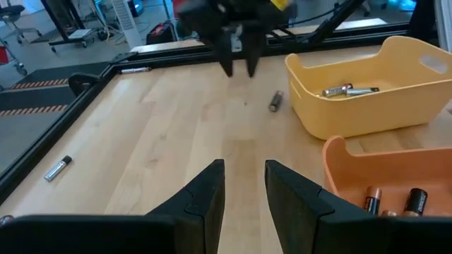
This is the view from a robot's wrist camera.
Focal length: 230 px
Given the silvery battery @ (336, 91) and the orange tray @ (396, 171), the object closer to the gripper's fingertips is the orange tray.
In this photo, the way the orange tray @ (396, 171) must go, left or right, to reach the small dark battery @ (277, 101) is left.
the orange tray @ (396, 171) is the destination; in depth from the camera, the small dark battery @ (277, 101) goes closer
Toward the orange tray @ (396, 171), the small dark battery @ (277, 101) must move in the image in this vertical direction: down.
